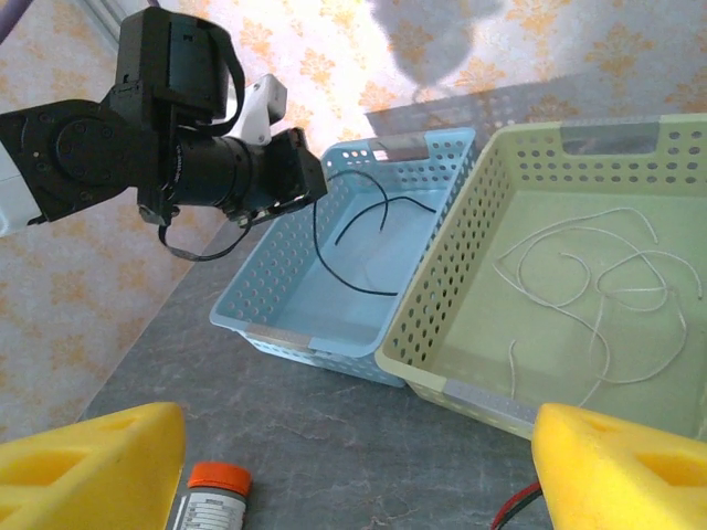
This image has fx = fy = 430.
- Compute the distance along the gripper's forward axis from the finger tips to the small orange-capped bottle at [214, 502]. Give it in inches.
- 6.1 in
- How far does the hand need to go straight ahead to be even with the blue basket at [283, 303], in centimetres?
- 38.1 cm
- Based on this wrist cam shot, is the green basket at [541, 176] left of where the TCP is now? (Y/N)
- N
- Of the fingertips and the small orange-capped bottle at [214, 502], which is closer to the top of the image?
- the fingertips
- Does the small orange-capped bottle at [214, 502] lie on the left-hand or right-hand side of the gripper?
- left
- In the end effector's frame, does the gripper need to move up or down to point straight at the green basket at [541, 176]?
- down
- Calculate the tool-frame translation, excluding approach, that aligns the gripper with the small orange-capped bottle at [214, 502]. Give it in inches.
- left by 4.5 in, down by 9.9 in
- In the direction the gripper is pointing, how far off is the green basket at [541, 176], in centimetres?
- 38.8 cm
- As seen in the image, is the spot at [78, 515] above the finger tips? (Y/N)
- N
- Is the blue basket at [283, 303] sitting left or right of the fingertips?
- left
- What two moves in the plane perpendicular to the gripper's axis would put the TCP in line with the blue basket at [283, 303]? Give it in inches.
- left by 3.6 in, down by 8.0 in
